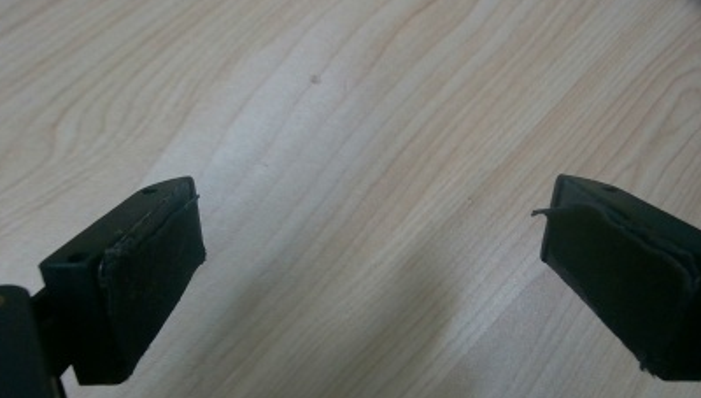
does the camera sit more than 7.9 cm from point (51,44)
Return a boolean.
true

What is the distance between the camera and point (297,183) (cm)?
About 13.2 cm from the camera.

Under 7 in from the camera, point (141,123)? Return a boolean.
true

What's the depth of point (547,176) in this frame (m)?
Maybe 0.143 m.

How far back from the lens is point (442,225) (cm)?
13.2 cm or so.

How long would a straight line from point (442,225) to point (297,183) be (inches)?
Close to 2.1 in.

